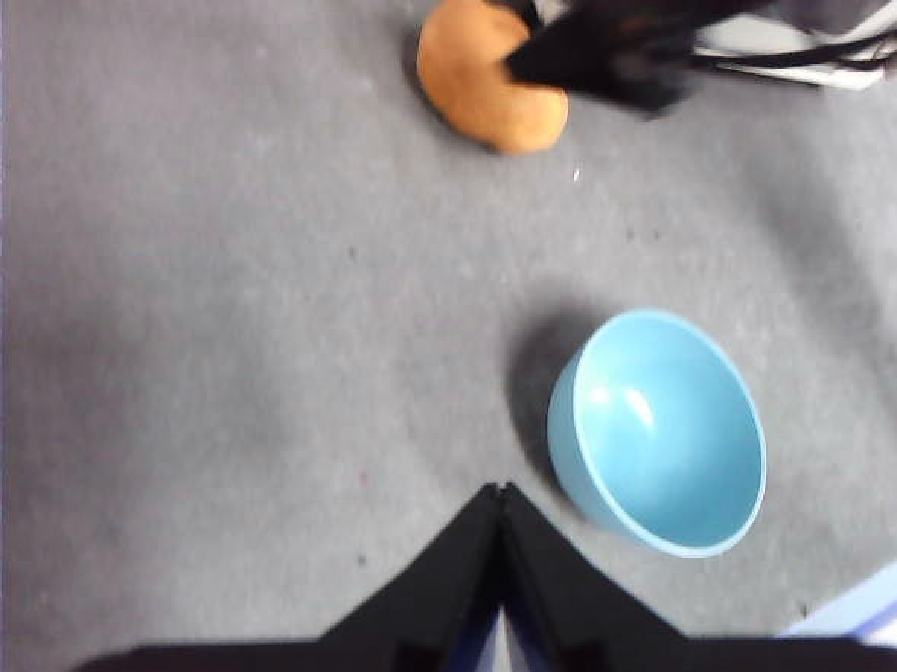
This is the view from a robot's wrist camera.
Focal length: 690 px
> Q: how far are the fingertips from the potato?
12.1 inches
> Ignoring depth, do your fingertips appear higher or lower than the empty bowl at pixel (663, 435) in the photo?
lower
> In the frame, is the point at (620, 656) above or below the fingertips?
below
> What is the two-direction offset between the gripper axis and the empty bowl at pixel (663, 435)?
right 3.5 inches, down 3.9 inches
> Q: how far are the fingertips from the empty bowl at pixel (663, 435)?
10.9 inches
